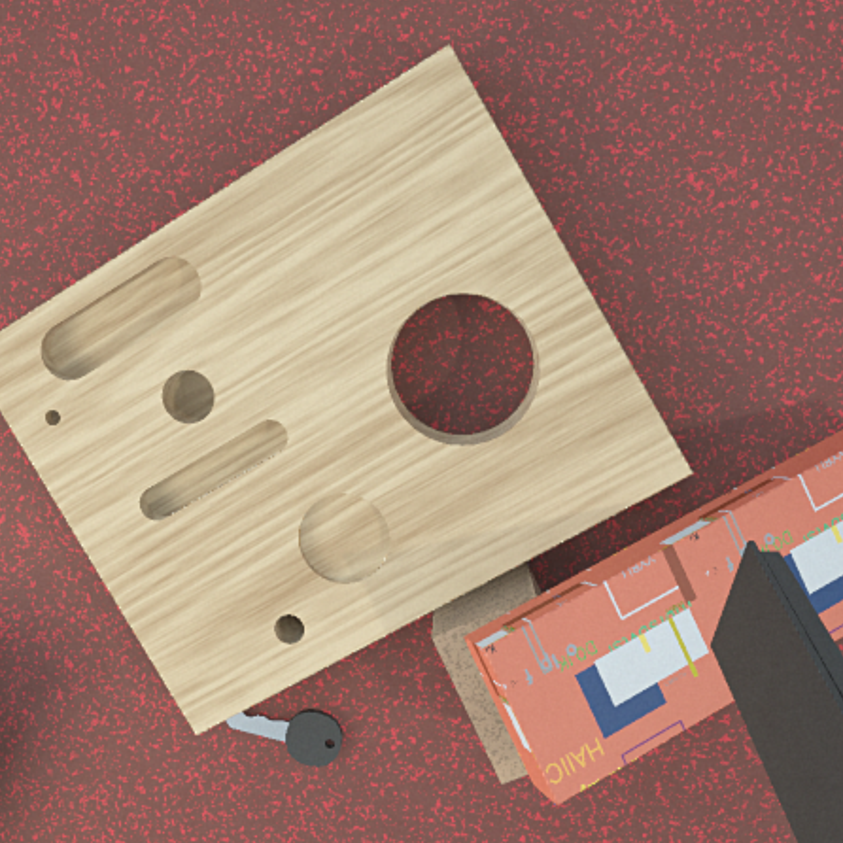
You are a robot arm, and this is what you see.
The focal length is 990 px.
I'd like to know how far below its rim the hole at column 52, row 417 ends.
Approximately 0.6 cm

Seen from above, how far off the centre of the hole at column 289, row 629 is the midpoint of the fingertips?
Approximately 9.6 cm

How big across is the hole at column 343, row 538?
Approximately 3.4 cm

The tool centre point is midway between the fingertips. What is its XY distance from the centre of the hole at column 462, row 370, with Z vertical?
Approximately 2.4 cm

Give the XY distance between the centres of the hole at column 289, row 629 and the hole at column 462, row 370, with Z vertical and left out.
Approximately 11.5 cm

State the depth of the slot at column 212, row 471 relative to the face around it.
Approximately 0.9 cm

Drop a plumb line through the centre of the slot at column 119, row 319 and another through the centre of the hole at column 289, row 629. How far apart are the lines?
Approximately 13.0 cm

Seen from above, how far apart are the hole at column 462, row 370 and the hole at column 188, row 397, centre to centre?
Approximately 10.0 cm

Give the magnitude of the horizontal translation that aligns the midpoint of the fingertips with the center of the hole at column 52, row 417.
Approximately 13.0 cm

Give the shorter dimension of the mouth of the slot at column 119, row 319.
Approximately 2.1 cm

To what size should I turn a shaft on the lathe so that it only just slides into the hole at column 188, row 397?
Approximately 2.0 cm

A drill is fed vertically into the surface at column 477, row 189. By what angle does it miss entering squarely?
Approximately 0 deg

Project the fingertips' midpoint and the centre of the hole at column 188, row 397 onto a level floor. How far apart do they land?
Approximately 7.7 cm

